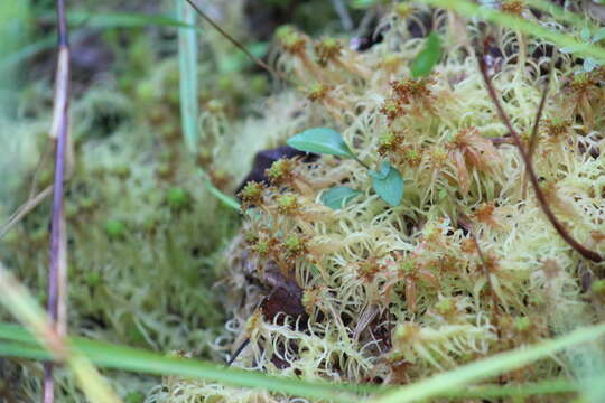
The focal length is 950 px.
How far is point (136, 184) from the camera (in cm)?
33.6
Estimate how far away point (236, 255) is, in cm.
28.6
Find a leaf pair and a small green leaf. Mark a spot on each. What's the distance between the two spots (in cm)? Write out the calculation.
Leaf pair: at (341, 149), depth ≈ 26.7 cm
Small green leaf: at (320, 142), depth ≈ 26.7 cm
Gap in the image plane ≈ 0.6 cm
Depth gap = 26.7 - 26.7 = 0.0 cm
Distance = √(gap in the image plane² + depth gap²) = √(0.6² + 0.0²) = 0.6 cm
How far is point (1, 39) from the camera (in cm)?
35.8
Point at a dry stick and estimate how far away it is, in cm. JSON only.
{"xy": [531, 172], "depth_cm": 22.7}
